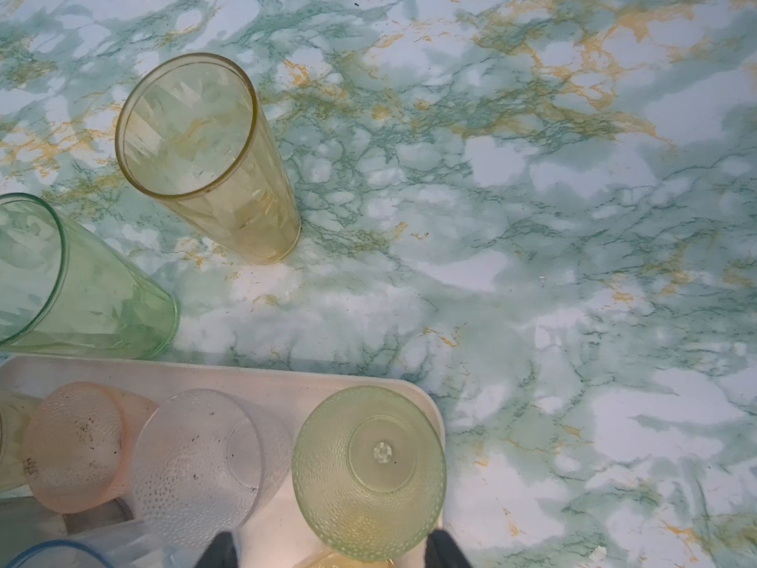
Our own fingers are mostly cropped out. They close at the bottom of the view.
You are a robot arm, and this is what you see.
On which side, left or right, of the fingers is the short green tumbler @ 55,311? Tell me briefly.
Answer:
Left, no doubt.
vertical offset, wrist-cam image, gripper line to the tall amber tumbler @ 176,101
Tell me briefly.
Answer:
Approximately 7.3 cm up.
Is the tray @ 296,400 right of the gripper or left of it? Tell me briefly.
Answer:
Going by the photo, left.
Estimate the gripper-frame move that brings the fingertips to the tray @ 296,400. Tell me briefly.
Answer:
Go 2.1 cm left, 11.9 cm down and 20.0 cm forward.
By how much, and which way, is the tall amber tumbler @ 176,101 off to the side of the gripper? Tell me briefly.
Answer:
Something like 8.8 cm left.
